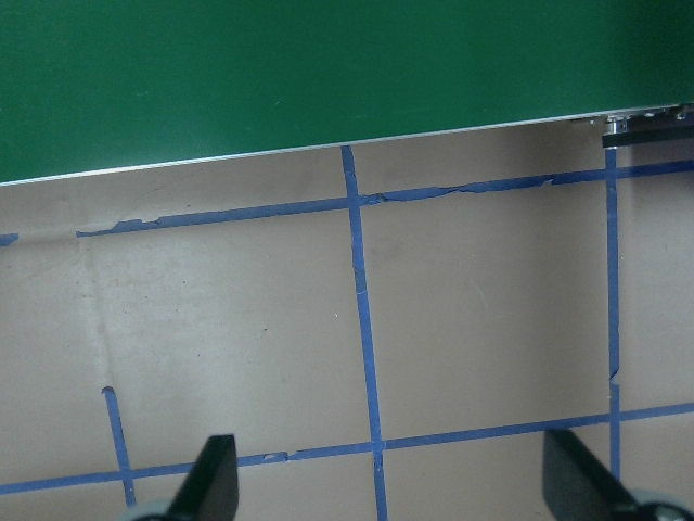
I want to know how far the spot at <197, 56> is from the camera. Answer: 14.3 inches
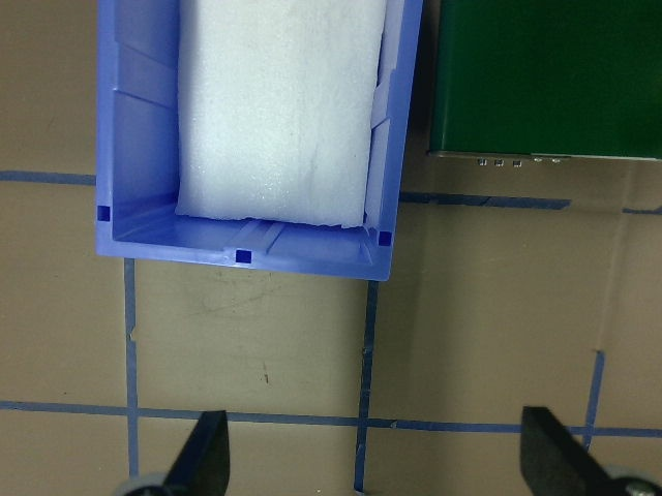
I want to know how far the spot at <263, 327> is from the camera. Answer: 18.9 inches
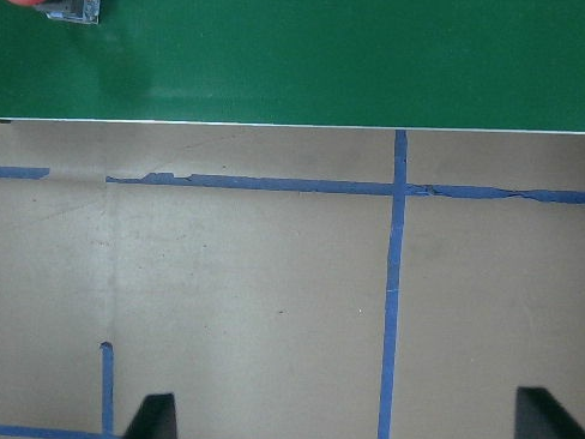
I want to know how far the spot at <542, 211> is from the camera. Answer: 17.4 inches
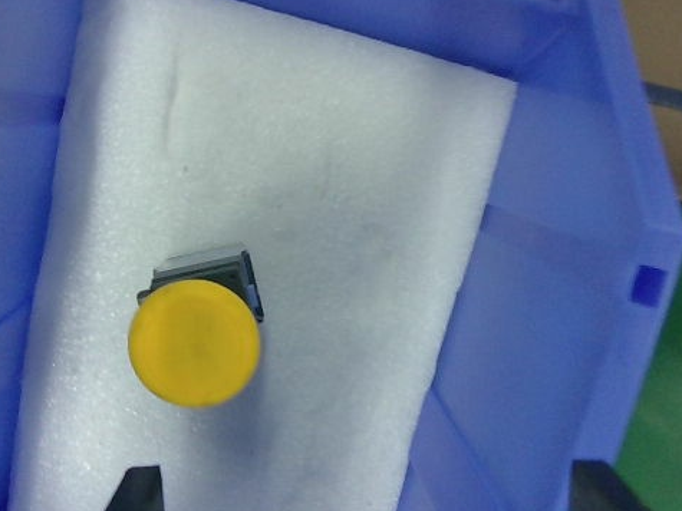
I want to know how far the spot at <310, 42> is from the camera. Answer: 10.1 inches
